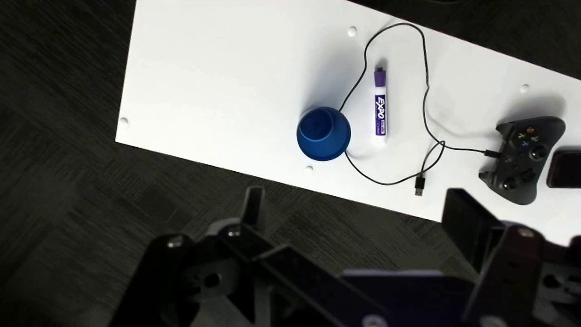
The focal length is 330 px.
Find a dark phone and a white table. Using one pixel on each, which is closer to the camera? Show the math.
Dark phone: pixel (565, 168), depth ~ 57.2 cm
White table: pixel (218, 68), depth ~ 50.7 cm
Compare the depths: 50.7 < 57.2
Answer: white table
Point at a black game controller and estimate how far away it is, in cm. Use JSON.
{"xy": [522, 158], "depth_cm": 53.3}
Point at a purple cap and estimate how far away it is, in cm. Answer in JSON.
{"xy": [380, 79], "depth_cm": 51.3}
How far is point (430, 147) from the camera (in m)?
0.558
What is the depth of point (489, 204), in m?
0.600
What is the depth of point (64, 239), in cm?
123.8
